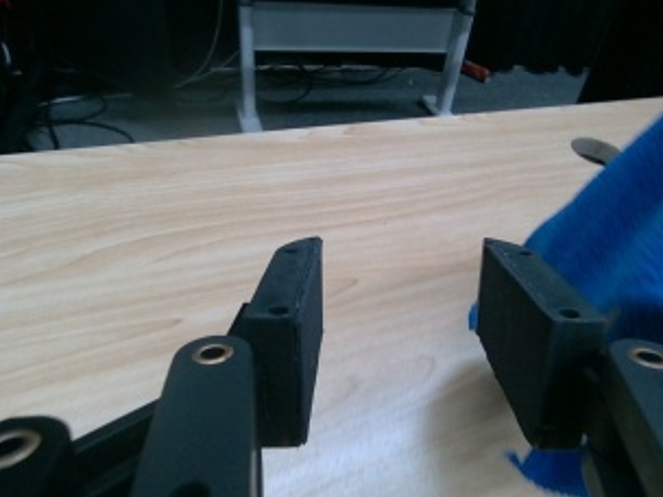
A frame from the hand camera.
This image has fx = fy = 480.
The camera is separated from point 83,262 by 27 centimeters.
The distance from the camera to point 7,188 is 31 centimeters.
Of point 411,81 and point 31,192, the lower depth value goes to point 31,192.
Looking through the camera, point 393,304 is about 27 centimeters away.
Of point 459,482 and point 66,312, the camera is farther from point 66,312.
